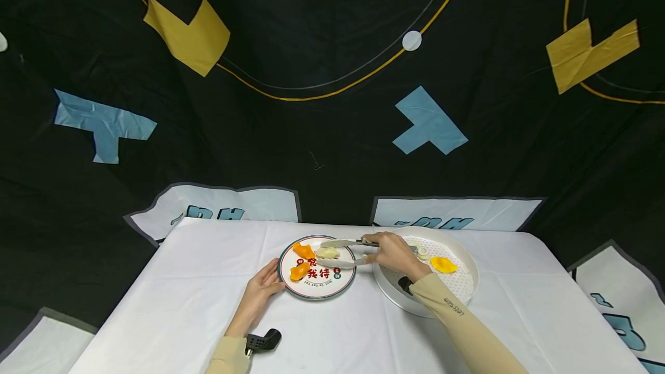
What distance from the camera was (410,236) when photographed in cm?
67.3

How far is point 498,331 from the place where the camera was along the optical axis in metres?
0.50

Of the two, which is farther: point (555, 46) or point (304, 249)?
point (304, 249)

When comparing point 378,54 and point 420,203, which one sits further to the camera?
point 420,203

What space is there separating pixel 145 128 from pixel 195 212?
0.948ft

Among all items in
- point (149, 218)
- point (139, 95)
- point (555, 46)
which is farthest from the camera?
point (149, 218)

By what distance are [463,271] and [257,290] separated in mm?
465

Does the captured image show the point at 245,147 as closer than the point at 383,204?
Yes

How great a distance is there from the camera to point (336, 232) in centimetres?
67.2

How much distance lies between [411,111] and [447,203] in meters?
0.31

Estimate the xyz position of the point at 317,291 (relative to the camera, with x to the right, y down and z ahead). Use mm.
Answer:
(-47, 253, 542)

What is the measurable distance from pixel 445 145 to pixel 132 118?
23.25 inches

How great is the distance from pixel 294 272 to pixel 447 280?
0.35 metres

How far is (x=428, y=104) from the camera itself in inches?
17.25

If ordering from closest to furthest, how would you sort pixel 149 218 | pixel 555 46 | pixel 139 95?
pixel 555 46
pixel 139 95
pixel 149 218

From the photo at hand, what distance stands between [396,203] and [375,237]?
0.13 m

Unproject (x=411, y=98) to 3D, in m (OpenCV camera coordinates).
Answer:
(0.123, -0.167, 0.431)

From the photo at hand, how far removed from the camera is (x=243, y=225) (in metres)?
0.69

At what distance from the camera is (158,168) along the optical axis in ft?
1.77

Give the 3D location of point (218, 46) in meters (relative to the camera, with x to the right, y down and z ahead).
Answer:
(-0.190, -0.244, 0.397)

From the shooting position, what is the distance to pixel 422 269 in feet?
1.49

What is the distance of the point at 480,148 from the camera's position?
51.1cm

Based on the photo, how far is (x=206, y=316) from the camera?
1.594 ft
